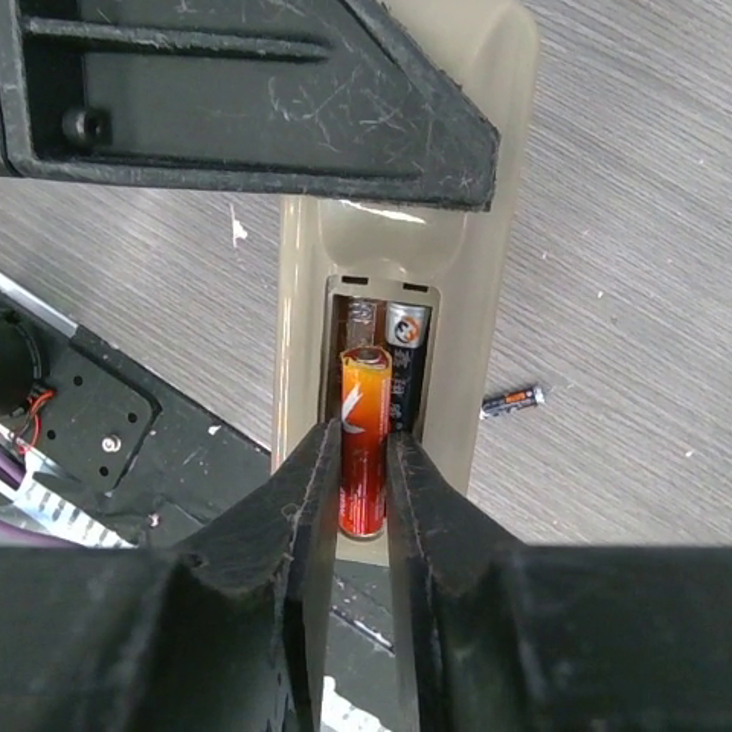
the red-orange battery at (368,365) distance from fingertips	2.2 cm
